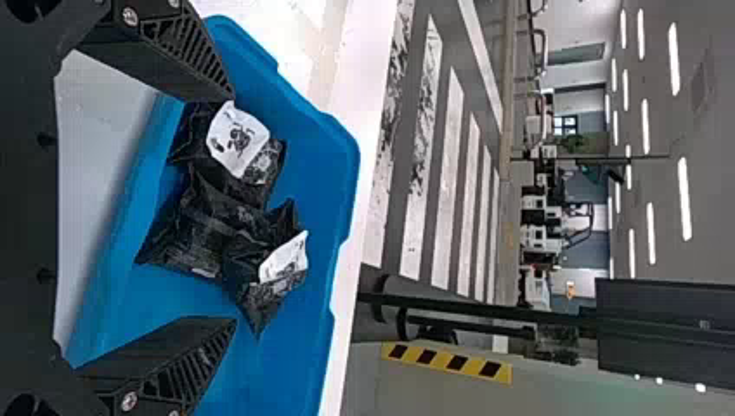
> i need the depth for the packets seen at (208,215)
The packets seen at (208,215) appears at a camera distance of 29.9 centimeters.
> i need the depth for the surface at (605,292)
The surface at (605,292) appears at a camera distance of 142.5 centimeters.
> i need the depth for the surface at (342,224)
The surface at (342,224) appears at a camera distance of 43.8 centimeters.
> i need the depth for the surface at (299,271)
The surface at (299,271) appears at a camera distance of 36.2 centimeters.
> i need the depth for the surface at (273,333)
The surface at (273,333) appears at a camera distance of 41.5 centimeters.
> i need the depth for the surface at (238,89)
The surface at (238,89) appears at a camera distance of 34.7 centimeters.
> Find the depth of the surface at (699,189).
Along the camera's viewing axis, the surface at (699,189) is 515.2 centimeters out.
